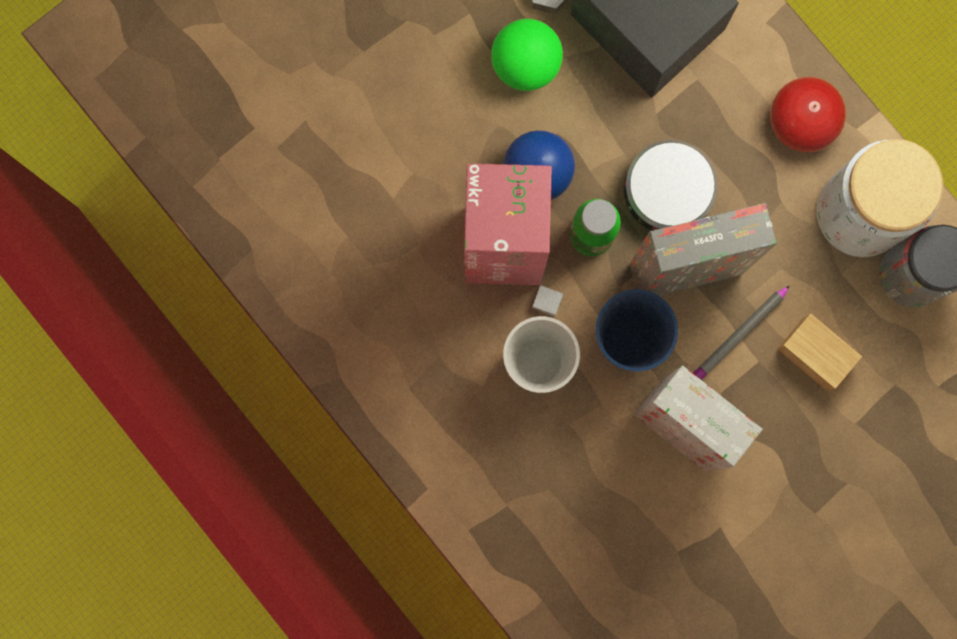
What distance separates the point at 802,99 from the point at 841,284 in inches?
7.09

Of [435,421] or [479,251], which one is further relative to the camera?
[435,421]

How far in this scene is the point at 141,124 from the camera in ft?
5.422

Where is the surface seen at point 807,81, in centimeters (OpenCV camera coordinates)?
(30.2, -21.9, 160.3)

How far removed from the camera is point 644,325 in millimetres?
1629

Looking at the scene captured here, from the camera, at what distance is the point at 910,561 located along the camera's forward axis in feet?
5.279

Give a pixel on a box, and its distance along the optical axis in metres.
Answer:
(703, 250), 1.446 metres

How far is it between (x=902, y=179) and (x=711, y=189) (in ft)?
0.609

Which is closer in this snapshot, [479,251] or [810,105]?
[479,251]

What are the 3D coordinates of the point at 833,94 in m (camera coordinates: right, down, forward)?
(0.326, -0.206, 1.598)

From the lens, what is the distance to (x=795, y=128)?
1596 mm

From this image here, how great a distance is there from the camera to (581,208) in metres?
1.569

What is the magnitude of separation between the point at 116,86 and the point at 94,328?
0.959 feet

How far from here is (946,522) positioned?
161.3cm

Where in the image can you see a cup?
[636, 330]

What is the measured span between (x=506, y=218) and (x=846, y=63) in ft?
3.351

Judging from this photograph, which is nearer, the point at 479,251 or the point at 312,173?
the point at 479,251

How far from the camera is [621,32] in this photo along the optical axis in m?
1.571

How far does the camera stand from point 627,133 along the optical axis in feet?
5.422
